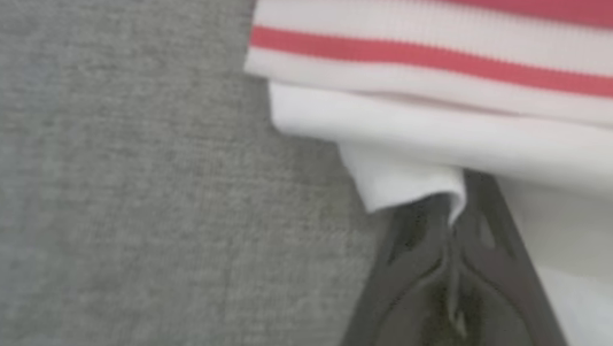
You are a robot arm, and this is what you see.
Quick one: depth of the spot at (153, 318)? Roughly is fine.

89 mm

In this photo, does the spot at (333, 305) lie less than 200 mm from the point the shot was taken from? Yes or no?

Yes

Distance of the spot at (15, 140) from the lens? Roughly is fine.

99 mm

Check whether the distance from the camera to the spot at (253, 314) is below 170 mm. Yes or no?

Yes

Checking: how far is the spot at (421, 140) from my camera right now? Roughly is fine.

84 mm

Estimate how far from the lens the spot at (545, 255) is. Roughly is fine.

85 mm

